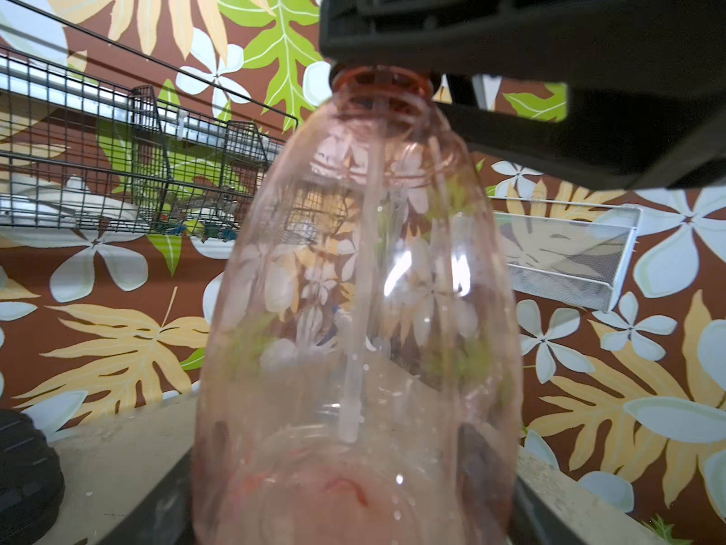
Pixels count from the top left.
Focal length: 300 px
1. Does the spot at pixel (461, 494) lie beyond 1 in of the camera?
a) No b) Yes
b) Yes
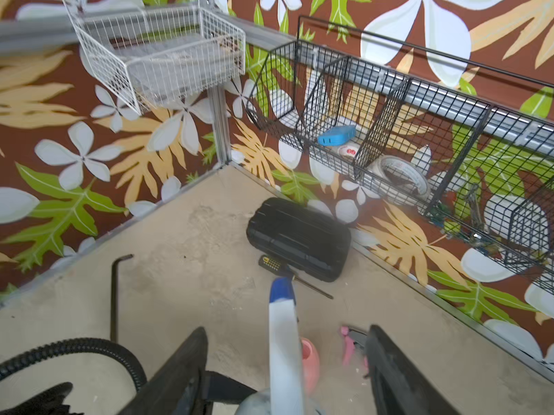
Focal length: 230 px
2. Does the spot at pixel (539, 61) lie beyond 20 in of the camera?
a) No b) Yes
a) No
